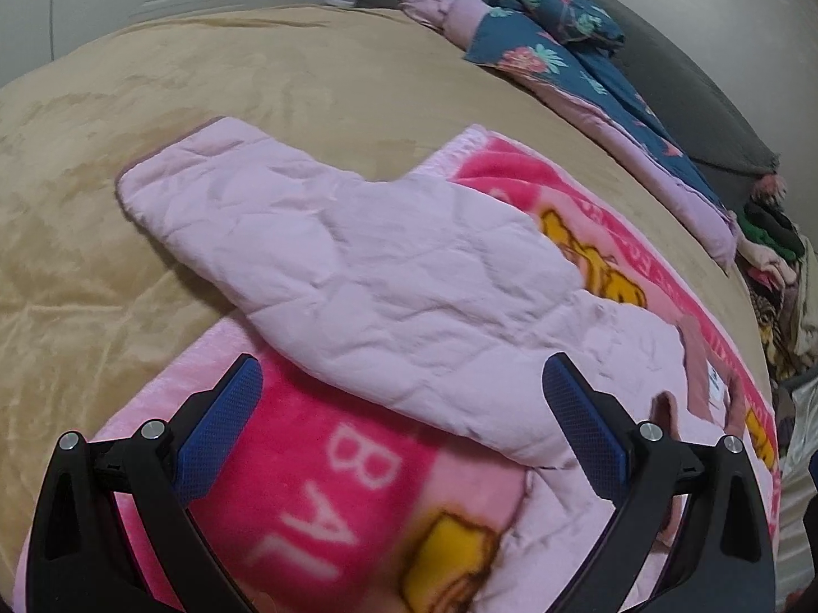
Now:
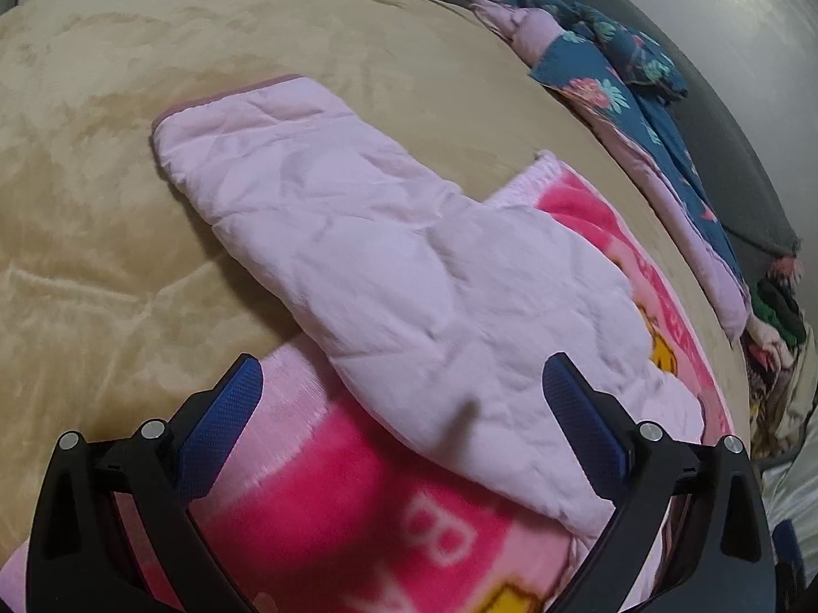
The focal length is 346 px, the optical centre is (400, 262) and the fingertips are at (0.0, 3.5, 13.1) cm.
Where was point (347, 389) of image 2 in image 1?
[262, 337]
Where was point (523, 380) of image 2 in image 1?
[401, 311]
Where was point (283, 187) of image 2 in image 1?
[208, 204]
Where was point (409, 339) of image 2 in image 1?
[297, 290]
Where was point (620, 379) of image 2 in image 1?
[528, 305]
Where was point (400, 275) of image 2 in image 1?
[289, 246]
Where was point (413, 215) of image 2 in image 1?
[309, 203]
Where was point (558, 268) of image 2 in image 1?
[437, 217]
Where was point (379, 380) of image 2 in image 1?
[278, 323]
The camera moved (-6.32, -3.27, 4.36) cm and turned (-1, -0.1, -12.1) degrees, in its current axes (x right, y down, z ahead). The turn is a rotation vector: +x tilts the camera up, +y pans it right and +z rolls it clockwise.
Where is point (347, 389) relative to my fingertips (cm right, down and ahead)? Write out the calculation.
In image 1: (262, 337)
Lens distortion: too large to triangulate
Depth ≈ 14.2 cm
Right of the camera ≈ -2.3 cm
Down from the camera ≈ 5.5 cm
From the fingertips = (right, down, depth) − fingertips = (-2.3, 5.5, 14.2) − (0.0, 3.5, 13.1) = (-2.3, 2.0, 1.1) cm
Between the fingers? no
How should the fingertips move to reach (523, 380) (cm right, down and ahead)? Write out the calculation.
In image 1: (401, 311)
Lens distortion: too large to triangulate
Depth ≈ 14.8 cm
Right of the camera ≈ 5.8 cm
Down from the camera ≈ 5.5 cm
From the fingertips = (right, down, depth) − fingertips = (5.8, 5.5, 14.8) − (0.0, 3.5, 13.1) = (5.8, 2.0, 1.7) cm
Between the fingers? no
